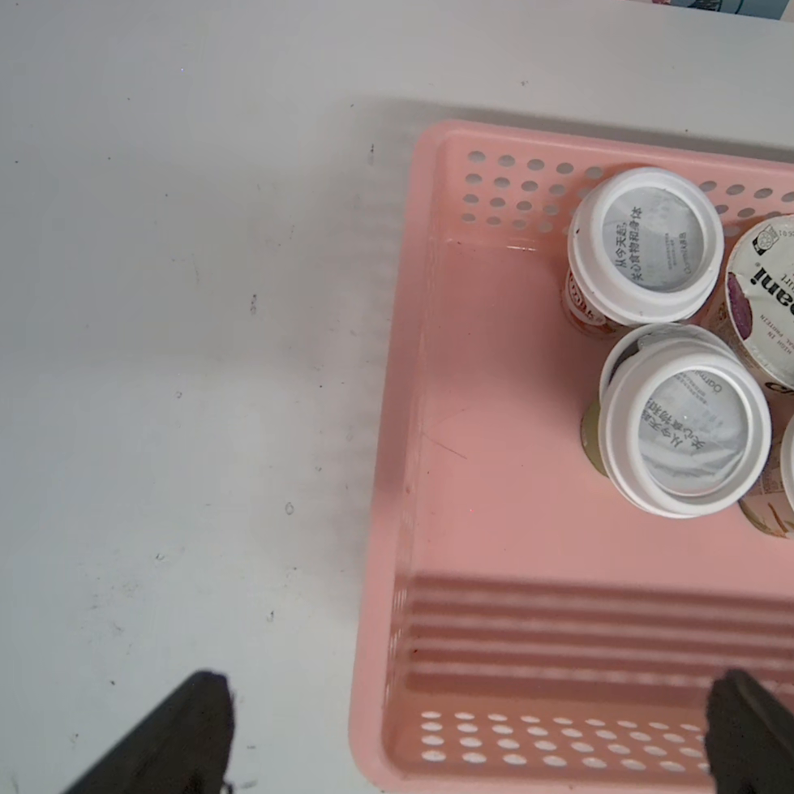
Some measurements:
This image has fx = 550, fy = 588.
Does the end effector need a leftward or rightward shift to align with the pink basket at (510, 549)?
Right
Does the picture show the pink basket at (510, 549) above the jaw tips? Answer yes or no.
Yes
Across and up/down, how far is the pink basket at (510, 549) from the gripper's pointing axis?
2.0 centimetres right, 11.1 centimetres down
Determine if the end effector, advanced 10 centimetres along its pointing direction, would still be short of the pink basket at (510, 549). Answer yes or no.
Yes
